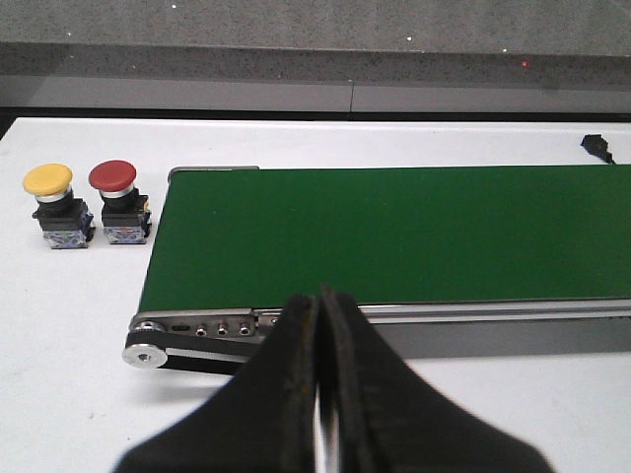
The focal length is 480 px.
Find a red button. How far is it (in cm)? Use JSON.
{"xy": [112, 176], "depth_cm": 41.4}
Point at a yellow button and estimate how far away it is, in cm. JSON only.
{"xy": [49, 179], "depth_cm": 40.7}
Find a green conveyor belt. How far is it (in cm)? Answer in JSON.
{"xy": [248, 238], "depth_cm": 37.3}
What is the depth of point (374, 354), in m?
0.085
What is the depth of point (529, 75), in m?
0.579
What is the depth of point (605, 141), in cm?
58.1
